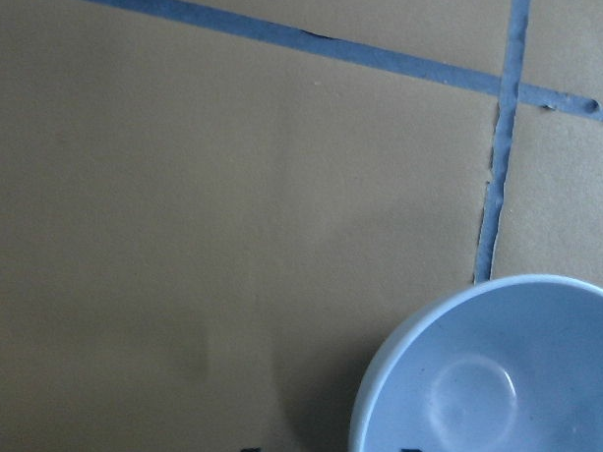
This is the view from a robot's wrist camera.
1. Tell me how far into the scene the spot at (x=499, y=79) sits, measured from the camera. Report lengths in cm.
about 23.2 cm
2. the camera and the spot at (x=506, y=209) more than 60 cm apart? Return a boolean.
false
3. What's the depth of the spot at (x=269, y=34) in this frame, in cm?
about 21.2 cm
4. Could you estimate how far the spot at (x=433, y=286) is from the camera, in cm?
about 22.0 cm
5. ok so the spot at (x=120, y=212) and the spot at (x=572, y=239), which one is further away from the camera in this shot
the spot at (x=572, y=239)
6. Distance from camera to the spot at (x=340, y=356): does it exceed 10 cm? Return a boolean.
true
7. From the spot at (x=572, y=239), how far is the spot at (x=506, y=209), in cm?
about 4.0 cm
